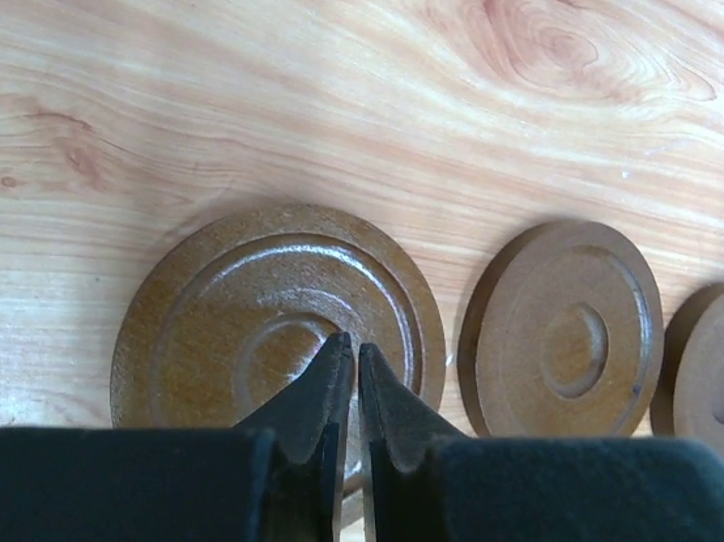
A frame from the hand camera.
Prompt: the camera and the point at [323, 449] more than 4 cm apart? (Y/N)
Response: Y.

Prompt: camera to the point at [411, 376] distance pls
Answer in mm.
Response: 179 mm.

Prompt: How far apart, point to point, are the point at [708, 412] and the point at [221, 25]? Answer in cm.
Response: 28.5 cm.

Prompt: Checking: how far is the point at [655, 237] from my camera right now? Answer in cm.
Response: 24.9 cm.

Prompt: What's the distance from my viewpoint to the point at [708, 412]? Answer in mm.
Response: 260 mm.

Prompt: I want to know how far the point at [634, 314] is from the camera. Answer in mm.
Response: 231 mm.

